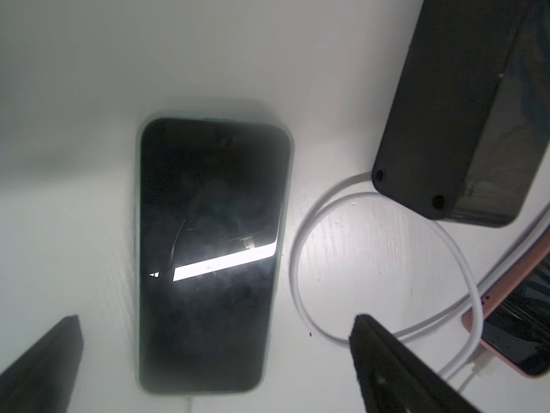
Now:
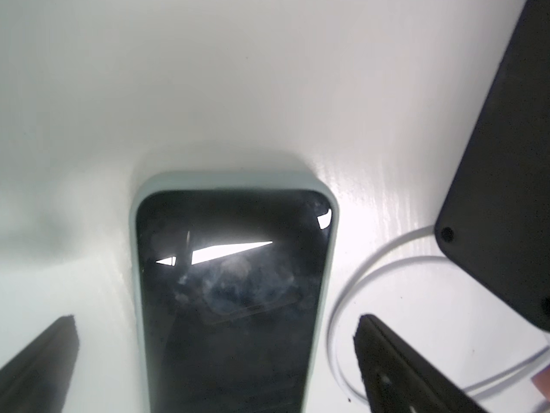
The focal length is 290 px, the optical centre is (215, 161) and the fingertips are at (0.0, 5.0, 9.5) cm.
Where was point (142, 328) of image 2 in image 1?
[139, 245]
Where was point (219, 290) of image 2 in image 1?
[202, 208]
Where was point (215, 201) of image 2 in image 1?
[201, 130]
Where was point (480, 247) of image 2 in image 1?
[399, 176]
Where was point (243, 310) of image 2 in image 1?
[221, 228]
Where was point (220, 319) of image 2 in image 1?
[202, 235]
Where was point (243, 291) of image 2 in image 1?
[221, 210]
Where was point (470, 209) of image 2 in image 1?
[395, 146]
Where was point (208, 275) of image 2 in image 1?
[194, 194]
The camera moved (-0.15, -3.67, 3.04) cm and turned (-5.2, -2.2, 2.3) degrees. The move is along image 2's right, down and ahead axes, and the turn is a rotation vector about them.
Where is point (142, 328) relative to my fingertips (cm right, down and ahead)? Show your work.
In image 1: (139, 245)
Lens distortion: small
With the camera's turn undone = (139, 245) rotated by (5.2, 2.2, -2.3) degrees = (155, 219)
Parallax in y = 219 - 328 = -109 px
Pixels from centre = 219 - 161 = 58 px
Depth = (focal length * move down - pixels from centre * move ahead) / parallax = (290 * (-3.67) - 58 * 3.04) / (-109) = (-1064.3 - 176.32) / (-109) = -1240.62 / (-109) = 11.4 cm
Right of the camera ≈ -2.8 cm
Down from the camera ≈ 6.1 cm
Offset = (right, down, depth) - fingertips = (-2.8, 6.1, 11.4) - (0.0, 5.0, 9.5) = (-2.8, 1.1, 1.9) cm
Is that point where the fingertips would close? no
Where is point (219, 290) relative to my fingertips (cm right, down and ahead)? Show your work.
In image 1: (202, 208)
Lens distortion: small
With the camera's turn undone = (202, 208) rotated by (5.2, 2.2, -2.3) degrees = (215, 182)
Parallax in y = 182 - 290 = -108 px
Pixels from centre = 182 - 161 = 21 px
Depth = (focal length * move down - pixels from centre * move ahead) / parallax = (290 * (-3.67) - 21 * 3.04) / (-108) = (-1064.3 - 63.84) / (-108) = -1128.14 / (-108) = 10.4 cm
Right of the camera ≈ 0.1 cm
Down from the camera ≈ 4.3 cm
Offset = (right, down, depth) - fingertips = (0.1, 4.3, 10.4) - (0.0, 5.0, 9.5) = (0.1, -0.7, 0.9) cm
Is that point where the fingertips would close? maybe
